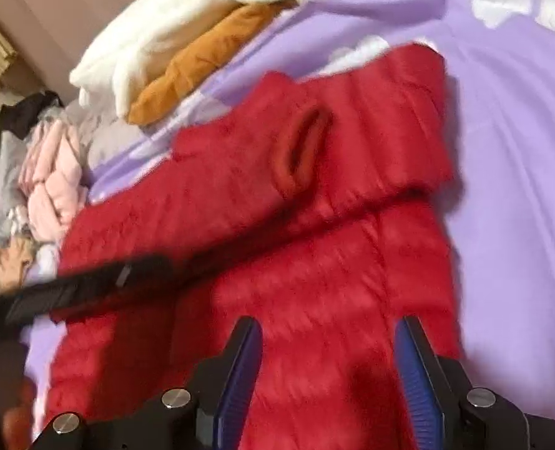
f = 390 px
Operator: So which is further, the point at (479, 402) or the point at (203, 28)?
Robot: The point at (203, 28)
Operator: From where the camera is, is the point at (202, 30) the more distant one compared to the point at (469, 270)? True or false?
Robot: True
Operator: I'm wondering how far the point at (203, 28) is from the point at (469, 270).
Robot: 21.3 inches
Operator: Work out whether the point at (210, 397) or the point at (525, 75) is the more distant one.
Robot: The point at (525, 75)
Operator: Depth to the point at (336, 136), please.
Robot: 9.4 inches
